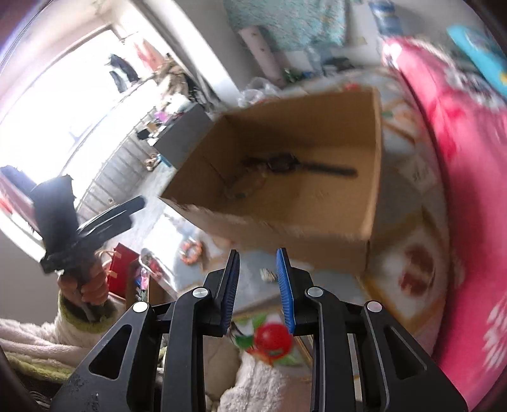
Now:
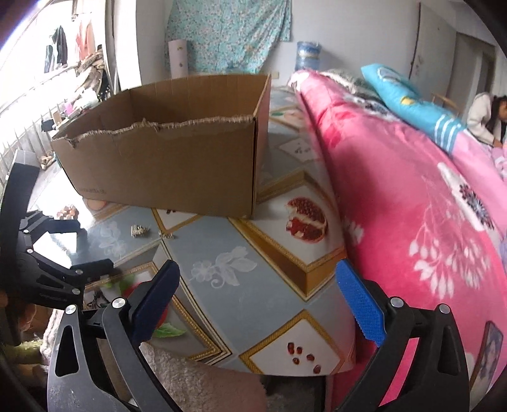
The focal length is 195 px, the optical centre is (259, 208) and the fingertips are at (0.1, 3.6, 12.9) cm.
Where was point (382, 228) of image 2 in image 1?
[480, 284]
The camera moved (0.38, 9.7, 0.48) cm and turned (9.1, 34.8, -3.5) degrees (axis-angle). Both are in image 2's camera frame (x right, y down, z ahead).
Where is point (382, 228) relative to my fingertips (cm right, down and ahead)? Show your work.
Match in image 1: (480, 284)
Lens distortion: too large to triangulate
Depth ≈ 19.3 cm
Right of the camera ≈ 14.3 cm
Down from the camera ≈ 2.3 cm
From the fingertips = (right, down, depth) - fingertips = (14.3, 2.3, 19.3) - (0.1, 3.6, 12.9) = (14.2, -1.3, 6.4) cm
Between the fingers? no
